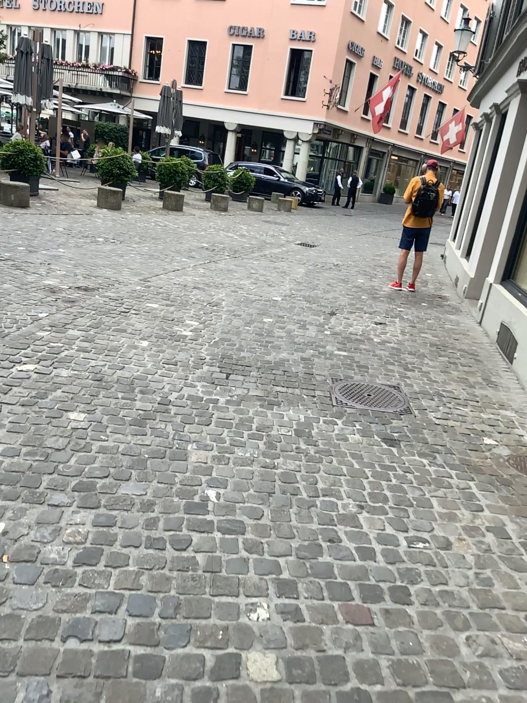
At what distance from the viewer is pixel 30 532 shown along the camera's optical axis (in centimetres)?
207

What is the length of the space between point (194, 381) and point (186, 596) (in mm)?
1920

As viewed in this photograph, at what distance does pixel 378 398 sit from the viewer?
151 inches

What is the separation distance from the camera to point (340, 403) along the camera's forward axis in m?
3.66

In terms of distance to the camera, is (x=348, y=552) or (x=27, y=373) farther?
(x=27, y=373)

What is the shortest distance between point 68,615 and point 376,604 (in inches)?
38.2

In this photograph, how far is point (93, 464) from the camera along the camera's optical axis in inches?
101

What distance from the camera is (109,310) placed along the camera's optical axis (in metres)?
4.94

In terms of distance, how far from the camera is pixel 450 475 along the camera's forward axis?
9.53 ft

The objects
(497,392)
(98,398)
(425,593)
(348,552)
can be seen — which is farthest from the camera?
(497,392)

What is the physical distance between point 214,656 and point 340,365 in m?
2.92

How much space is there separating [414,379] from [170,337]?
1860 millimetres

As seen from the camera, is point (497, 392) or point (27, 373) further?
point (497, 392)

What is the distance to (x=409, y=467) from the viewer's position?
2.93m

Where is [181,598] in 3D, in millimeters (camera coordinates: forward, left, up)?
(1837, 256, -801)

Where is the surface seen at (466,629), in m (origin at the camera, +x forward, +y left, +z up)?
(1.87, -0.65, -0.91)

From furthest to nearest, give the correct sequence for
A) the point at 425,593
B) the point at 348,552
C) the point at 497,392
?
the point at 497,392 > the point at 348,552 > the point at 425,593

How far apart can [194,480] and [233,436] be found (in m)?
0.51

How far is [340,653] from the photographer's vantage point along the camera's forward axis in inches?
67.0

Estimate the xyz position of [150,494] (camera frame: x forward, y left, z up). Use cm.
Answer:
(239, 46, -62)

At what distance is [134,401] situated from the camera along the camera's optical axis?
3275 mm

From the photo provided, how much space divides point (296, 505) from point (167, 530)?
0.57m

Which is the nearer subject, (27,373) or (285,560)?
(285,560)
